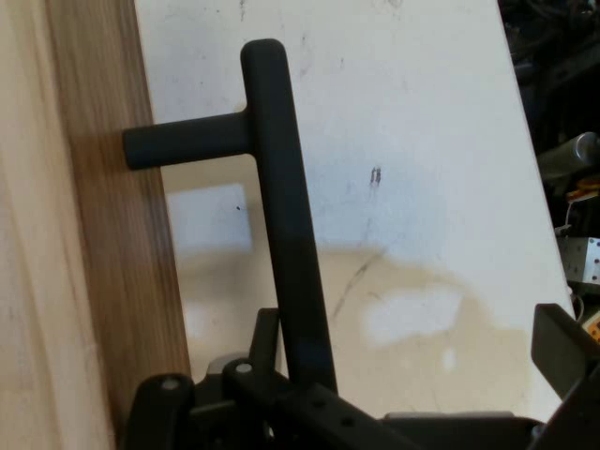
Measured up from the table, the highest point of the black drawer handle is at 3.6 in.
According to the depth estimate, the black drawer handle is 6.3 in from the camera.
